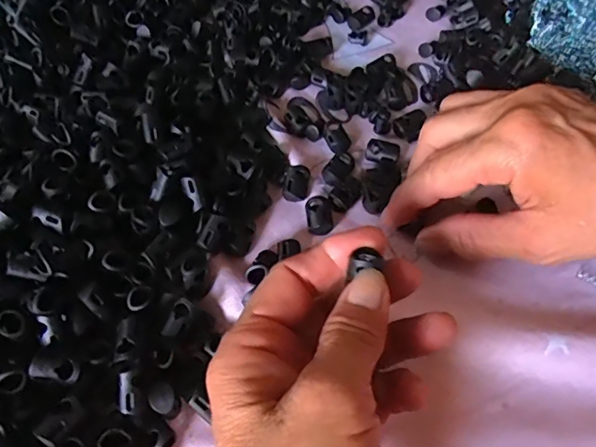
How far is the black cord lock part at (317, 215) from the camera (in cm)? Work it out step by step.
Edges: (317, 195), (322, 235)
Real span ≈ 2.2 cm
Apparent span = √((322 - 317)² + (235 - 195)²) = 40 px
Focal length ≈ 510 px
Depth = focal length × real span / apparent span = 510 × 2.2 / 40 = 28.1 cm
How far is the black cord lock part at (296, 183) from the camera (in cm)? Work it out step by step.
Edges: (296, 165), (296, 202)
Real span ≈ 2.1 cm
Apparent span = 202 - 165 = 37 px
Depth = focal length × real span / apparent span = 510 × 2.1 / 37 = 28.9 cm
